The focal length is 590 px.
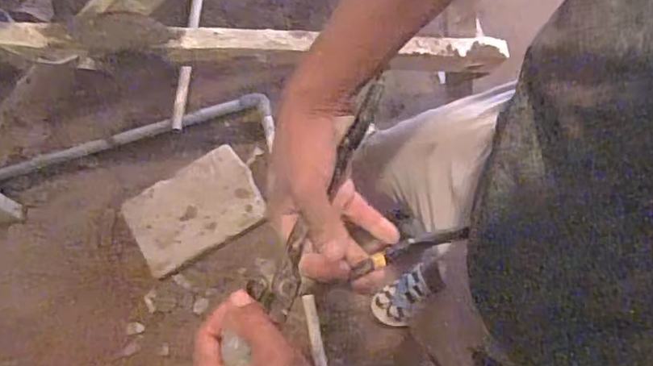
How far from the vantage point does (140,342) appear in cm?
138.5

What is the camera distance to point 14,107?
1.364m

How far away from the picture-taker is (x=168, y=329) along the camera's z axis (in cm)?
138.6

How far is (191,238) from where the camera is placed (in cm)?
139.2

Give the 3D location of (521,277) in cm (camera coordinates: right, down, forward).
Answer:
(12.5, 6.1, 37.5)

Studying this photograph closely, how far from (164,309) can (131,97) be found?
1.703ft

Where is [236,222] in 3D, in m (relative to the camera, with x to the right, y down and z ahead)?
(-0.214, 0.095, 1.401)

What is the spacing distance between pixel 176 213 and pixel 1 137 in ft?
1.475

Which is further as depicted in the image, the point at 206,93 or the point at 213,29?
the point at 206,93

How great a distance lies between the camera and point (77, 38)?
2.640 ft

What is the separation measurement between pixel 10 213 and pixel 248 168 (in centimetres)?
57.7

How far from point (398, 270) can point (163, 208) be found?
1.005 metres

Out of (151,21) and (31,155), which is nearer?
(151,21)

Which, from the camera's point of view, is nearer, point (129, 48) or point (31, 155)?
point (129, 48)

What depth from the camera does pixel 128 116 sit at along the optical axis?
1454mm

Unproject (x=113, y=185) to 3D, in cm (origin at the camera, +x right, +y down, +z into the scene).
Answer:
(-54.6, 0.7, 150.3)

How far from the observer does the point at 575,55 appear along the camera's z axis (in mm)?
292

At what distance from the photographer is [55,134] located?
142.8 cm

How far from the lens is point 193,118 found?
144.6cm

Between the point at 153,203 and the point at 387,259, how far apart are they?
3.300 ft

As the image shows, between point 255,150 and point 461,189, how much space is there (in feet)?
2.941
